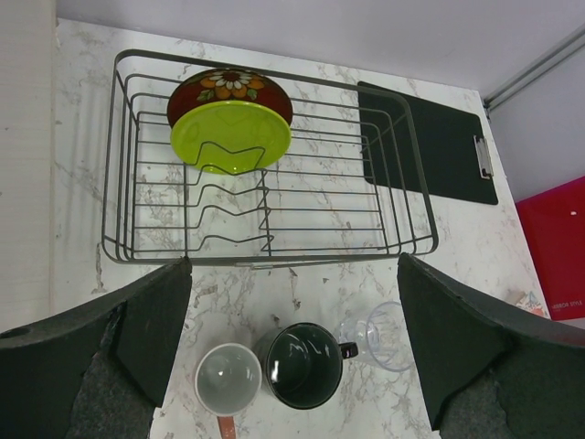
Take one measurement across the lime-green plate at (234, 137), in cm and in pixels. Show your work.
Actual span ~ 14.5 cm
Opposite edges: (171, 137), (290, 137)
Span in pixels = 290 - 171 = 119 px
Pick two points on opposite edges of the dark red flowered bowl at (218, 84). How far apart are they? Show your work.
Actual span ~ 13.7 cm
Opposite edges: (170, 98), (287, 96)
Span in pixels = sqrt((287 - 170)**2 + (98 - 96)**2) = 117 px
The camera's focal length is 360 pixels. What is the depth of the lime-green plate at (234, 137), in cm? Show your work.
Depth = focal length * actual span / span in pixels = 360 * 14.5 / 119 = 43.9 cm
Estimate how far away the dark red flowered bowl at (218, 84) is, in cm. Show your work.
Depth = focal length * actual span / span in pixels = 360 * 13.7 / 117 = 42.2 cm
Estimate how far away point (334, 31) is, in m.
0.601
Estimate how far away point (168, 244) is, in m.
0.464
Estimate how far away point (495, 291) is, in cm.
64.2
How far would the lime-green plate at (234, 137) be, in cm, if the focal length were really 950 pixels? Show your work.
Depth = focal length * actual span / span in pixels = 950 * 14.5 / 119 = 115.8 cm
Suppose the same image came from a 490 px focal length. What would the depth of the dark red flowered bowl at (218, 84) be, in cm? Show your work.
Depth = focal length * actual span / span in pixels = 490 * 13.7 / 117 = 57.4 cm
